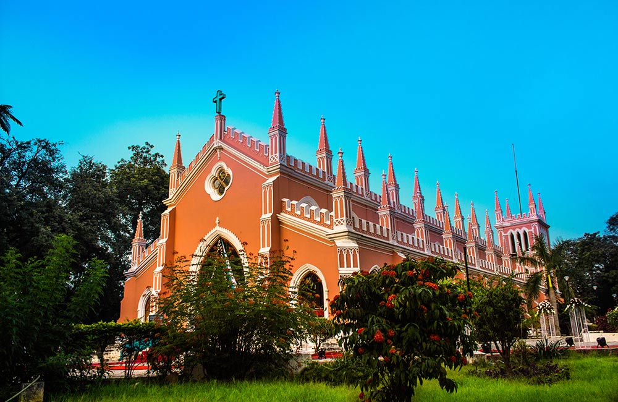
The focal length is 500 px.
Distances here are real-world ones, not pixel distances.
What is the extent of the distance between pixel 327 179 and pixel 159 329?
13320 millimetres

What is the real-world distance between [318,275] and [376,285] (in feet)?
36.3

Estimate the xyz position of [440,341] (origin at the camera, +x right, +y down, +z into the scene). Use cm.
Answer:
(176, 189, 675)

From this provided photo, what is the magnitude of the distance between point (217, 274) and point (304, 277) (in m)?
7.99

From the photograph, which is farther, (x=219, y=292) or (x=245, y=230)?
(x=245, y=230)

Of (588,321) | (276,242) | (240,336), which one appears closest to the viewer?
(240,336)

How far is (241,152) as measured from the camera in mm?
22375

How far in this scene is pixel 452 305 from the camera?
7352 mm

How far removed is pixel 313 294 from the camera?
1788 centimetres

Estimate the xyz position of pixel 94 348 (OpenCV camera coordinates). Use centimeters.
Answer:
(-426, 292, 998)

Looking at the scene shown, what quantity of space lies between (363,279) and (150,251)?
19.7m

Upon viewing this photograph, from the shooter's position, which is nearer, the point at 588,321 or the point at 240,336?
the point at 240,336

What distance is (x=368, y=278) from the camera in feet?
24.1

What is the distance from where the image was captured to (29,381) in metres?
8.12

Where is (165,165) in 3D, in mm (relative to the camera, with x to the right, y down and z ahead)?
(-10740, -2668, 37781)

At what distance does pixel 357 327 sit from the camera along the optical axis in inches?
284

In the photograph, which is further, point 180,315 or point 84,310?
point 180,315

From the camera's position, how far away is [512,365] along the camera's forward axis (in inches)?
447

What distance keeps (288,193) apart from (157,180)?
683 inches

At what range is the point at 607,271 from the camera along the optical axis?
42.3 meters

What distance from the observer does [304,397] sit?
7.83 m

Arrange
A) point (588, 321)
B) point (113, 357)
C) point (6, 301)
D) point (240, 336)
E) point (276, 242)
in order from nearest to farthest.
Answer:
point (6, 301)
point (240, 336)
point (113, 357)
point (276, 242)
point (588, 321)

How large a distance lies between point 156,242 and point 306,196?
26.5 feet
